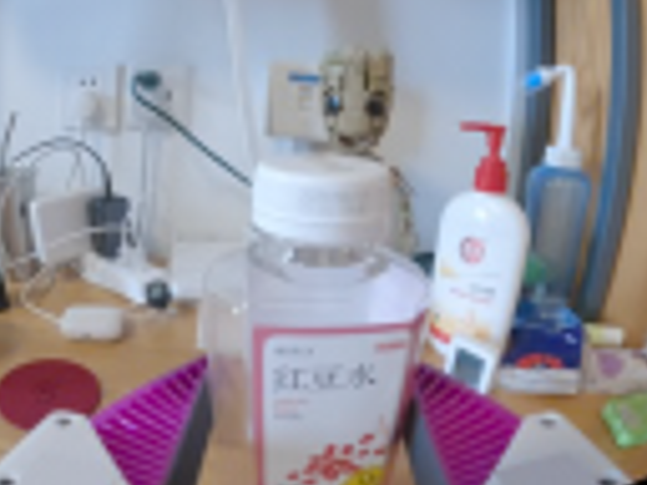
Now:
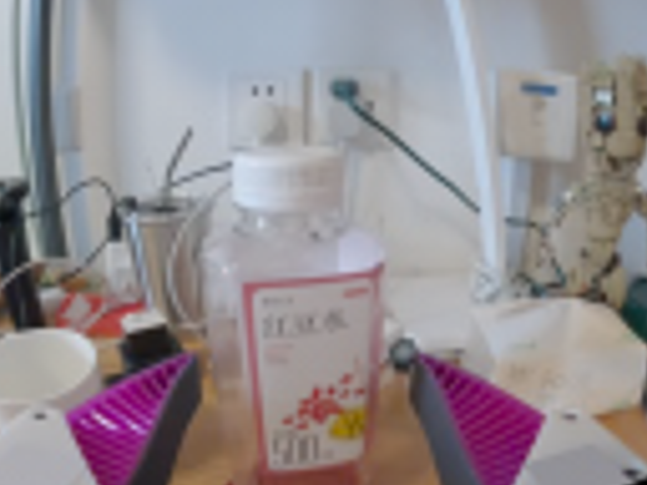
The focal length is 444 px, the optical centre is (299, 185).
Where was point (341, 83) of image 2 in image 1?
[143, 75]
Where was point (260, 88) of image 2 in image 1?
[86, 80]
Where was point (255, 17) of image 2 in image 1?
[87, 21]
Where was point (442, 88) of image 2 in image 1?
[231, 79]
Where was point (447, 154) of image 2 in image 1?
[234, 135]
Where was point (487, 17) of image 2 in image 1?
[276, 18]
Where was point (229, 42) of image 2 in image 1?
[67, 42]
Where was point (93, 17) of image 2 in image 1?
out of view
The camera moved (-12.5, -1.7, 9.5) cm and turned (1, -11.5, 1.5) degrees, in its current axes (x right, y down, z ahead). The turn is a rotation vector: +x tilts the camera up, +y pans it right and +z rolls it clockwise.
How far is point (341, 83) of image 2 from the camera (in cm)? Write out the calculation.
Same point in image 1: (143, 75)
Lens distortion: too large to triangulate
Estimated depth ≈ 42.7 cm
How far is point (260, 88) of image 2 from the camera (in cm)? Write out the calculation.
Same point in image 1: (86, 80)
Lens distortion: too large to triangulate
Estimated depth ≈ 45.0 cm
